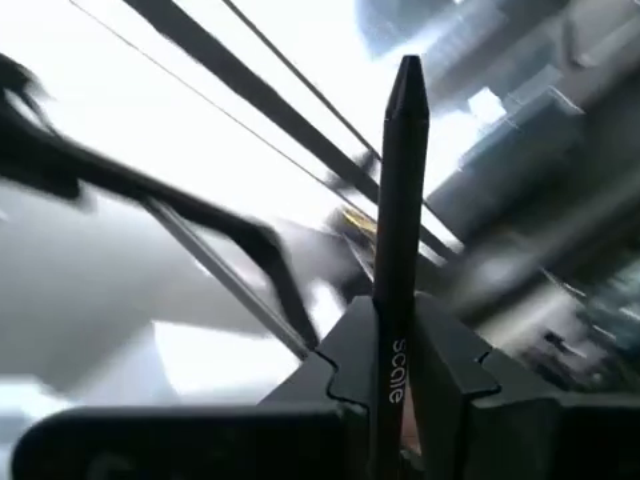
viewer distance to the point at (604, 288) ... 3.390 m.
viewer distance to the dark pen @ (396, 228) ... 0.094 m.
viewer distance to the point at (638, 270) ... 3.333 m.
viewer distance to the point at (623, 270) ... 3.361 m.
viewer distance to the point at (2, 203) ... 2.018 m.
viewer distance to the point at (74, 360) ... 2.345 m.
